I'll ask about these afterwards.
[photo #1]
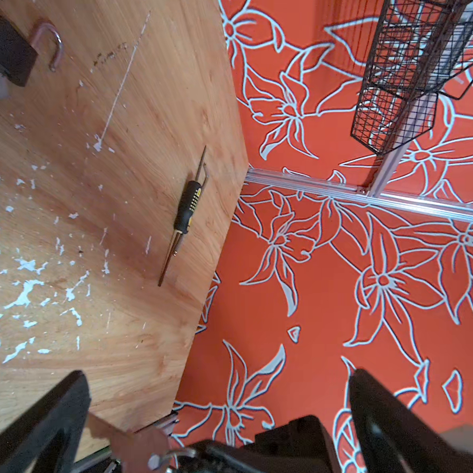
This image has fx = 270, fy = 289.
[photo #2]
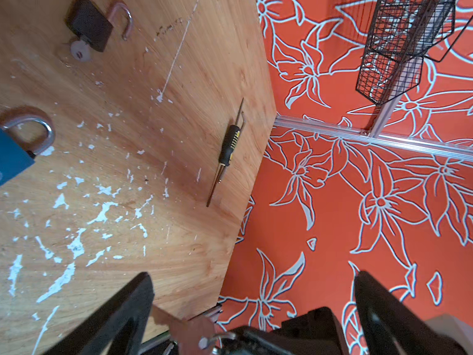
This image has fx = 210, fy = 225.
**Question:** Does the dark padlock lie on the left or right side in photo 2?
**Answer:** Left

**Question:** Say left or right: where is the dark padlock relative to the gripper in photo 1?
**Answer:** Left

